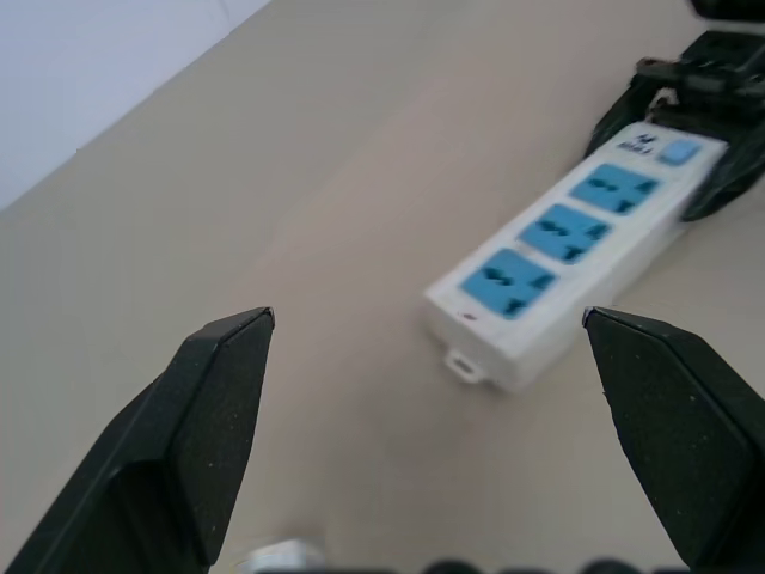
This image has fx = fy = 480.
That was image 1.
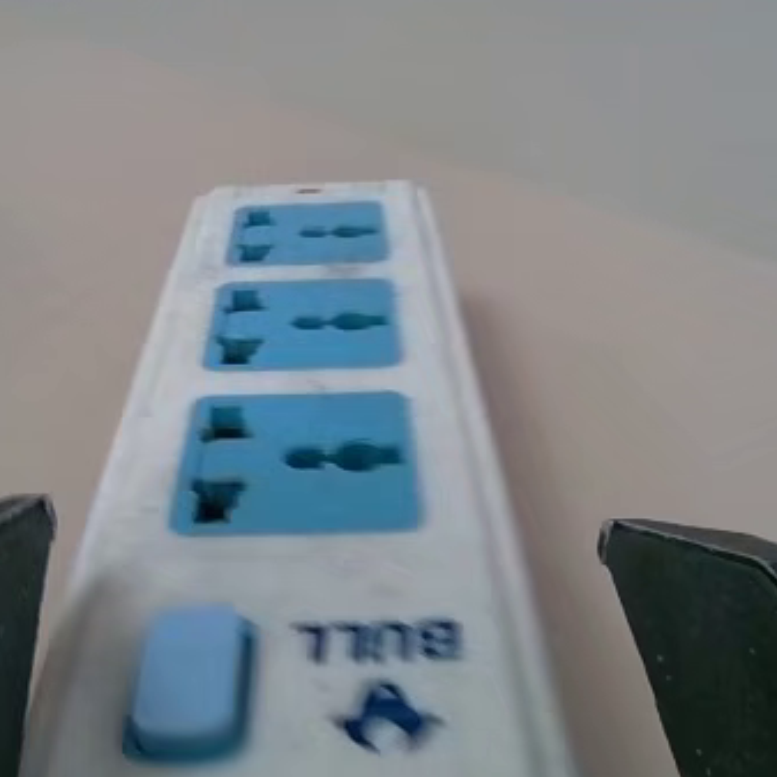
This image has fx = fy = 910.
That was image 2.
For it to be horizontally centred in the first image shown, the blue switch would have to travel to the left.
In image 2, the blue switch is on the left.
